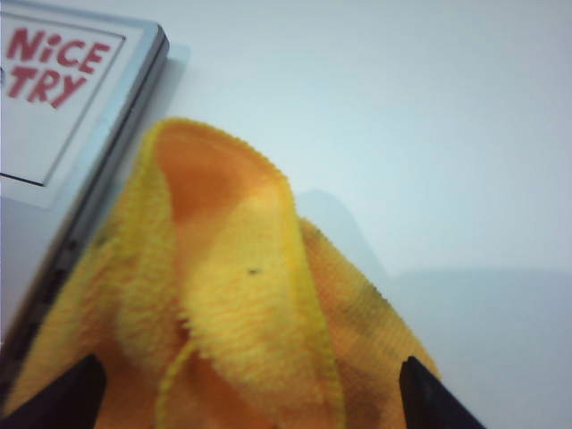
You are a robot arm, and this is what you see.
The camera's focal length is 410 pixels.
1. The laptop located at (80,69): offset from the fingertips, in the hand frame? Answer in millimeters. A rough figure will do.
left by 88 millimetres, up by 41 millimetres, forward by 126 millimetres
